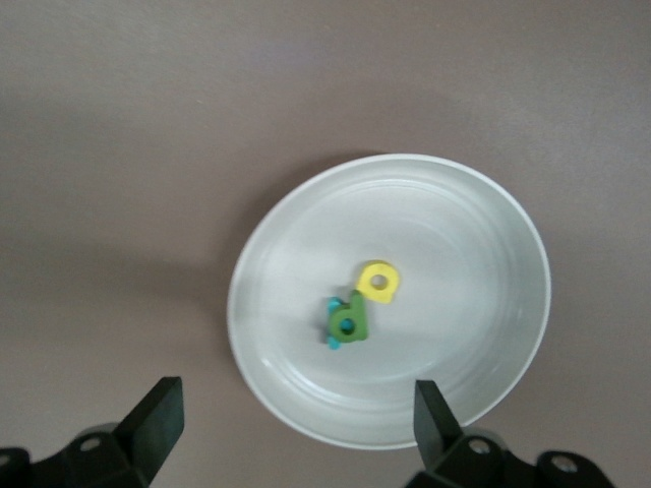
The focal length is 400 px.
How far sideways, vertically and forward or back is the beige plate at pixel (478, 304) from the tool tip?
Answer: Move 11.3 centimetres to the right, 0.8 centimetres up and 10.1 centimetres forward.
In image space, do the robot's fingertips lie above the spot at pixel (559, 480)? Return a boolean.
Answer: True.
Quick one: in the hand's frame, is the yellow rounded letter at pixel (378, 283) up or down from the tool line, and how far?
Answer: You need 2.5 centimetres up.
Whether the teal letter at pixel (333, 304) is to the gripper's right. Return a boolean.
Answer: True
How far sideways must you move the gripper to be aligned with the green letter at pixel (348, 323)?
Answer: Maybe 2.5 centimetres to the right.
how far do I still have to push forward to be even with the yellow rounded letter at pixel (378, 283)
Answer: 9.4 centimetres in the pointing direction.
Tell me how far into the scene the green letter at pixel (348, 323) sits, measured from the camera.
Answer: The depth is 25.4 centimetres.
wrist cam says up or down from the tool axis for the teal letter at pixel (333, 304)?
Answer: The answer is up.
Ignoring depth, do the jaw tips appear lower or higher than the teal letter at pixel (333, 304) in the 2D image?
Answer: The jaw tips are lower in the 2D image.
